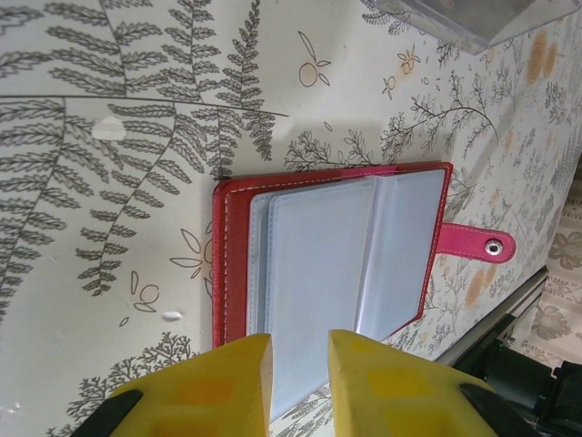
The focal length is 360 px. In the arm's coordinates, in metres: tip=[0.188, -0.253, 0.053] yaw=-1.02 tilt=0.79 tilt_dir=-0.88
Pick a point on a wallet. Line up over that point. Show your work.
Wallet: at (322, 250)
Where the gripper would land: (229, 301)
Error right in the picture ≈ 0.041 m
Error up in the picture ≈ 0.005 m
Picture right, in the arm's axes = (cos(yaw), sin(yaw)) = (cos(-1.02), sin(-1.02)) = (0.523, -0.852)
Picture up, in the arm's axes = (-sin(yaw), cos(yaw)) = (0.852, 0.523)
Move = error right × picture right + error up × picture up = 0.041 × (0.523, -0.852) + 0.005 × (0.852, 0.523) = (0.026, -0.032) m
Goal = tip + move = (0.188, -0.253) + (0.026, -0.032) = (0.214, -0.285) m
Distance to move = √(0.026² + (-0.032)²) = 0.041 m
Lined up before moving (within 0.02 m)? 0.041 ≥ 0.02, so no
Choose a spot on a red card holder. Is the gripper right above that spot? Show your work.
Red card holder: at (467, 241)
Where the gripper would land: (229, 301)
Error right in the picture ≈ 0.172 m
Error up in the picture ≈ -0.030 m (measured parallel to the ground, though from here the point appears above the landing spot)
Picture right, in the arm's axes = (cos(yaw), sin(yaw)) = (cos(-1.02), sin(-1.02)) = (0.523, -0.852)
Picture up, in the arm's axes = (-sin(yaw), cos(yaw)) = (0.852, 0.523)
Move = error right × picture right + error up × picture up = 0.172 × (0.523, -0.852) + (-0.030) × (0.852, 0.523) = (0.064, -0.162) m
Goal = tip + move = (0.188, -0.253) + (0.064, -0.162) = (0.252, -0.415) m
Distance to move = √(0.064² + (-0.162)²) = 0.174 m
Lined up (within 0.02 m)? 0.174 ≥ 0.02, so no
